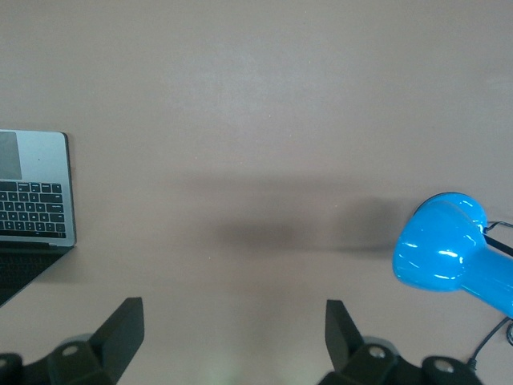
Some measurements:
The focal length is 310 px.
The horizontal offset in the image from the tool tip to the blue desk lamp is 21.4 cm to the right.
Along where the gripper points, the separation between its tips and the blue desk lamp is 16.3 cm.
